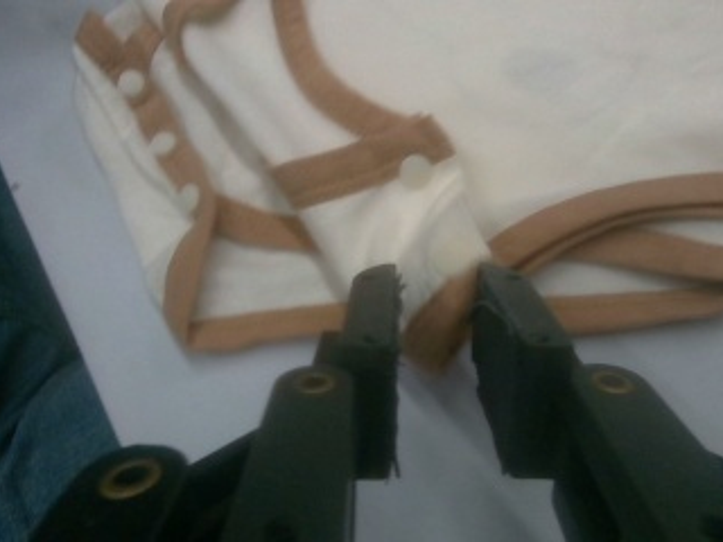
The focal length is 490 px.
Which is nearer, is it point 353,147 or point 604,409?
point 604,409

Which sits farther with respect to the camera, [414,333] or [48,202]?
[48,202]

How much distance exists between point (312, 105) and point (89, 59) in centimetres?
8.0

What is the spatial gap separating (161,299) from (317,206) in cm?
5.5

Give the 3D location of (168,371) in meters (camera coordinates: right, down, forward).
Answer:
(-0.053, 0.028, 0.139)

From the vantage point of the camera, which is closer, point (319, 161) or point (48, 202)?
point (319, 161)

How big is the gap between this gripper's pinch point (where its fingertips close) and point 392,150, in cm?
4.2

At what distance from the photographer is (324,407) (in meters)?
0.063

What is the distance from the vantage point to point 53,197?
6.98 inches

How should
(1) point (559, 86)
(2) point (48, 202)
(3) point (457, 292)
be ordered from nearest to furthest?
(3) point (457, 292) < (1) point (559, 86) < (2) point (48, 202)

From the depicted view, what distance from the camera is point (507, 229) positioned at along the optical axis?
12.5 cm

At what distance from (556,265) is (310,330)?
6.9cm

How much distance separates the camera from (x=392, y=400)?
0.072 m

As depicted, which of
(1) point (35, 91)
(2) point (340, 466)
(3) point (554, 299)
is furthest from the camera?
(1) point (35, 91)

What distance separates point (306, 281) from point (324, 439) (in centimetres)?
8.7

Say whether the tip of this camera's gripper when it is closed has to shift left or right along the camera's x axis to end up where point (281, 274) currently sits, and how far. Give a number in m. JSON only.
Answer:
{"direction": "left", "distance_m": 0.039}

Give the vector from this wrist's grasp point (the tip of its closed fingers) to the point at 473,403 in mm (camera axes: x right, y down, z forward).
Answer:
(11, 26, 7)

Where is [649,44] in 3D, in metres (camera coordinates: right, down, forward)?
(0.095, -0.075, 0.156)

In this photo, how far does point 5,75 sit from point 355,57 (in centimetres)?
15.0

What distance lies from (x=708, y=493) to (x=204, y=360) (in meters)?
0.120

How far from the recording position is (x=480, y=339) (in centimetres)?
9.1

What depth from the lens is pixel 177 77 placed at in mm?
183

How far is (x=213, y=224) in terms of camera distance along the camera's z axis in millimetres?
150

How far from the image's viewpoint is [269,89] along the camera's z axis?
166mm

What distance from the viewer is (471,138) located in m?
0.153

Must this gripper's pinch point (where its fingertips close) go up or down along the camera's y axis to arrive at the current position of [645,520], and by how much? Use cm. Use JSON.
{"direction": "down", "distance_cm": 1.8}

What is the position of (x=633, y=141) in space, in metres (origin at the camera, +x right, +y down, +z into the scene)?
(0.081, -0.039, 0.141)
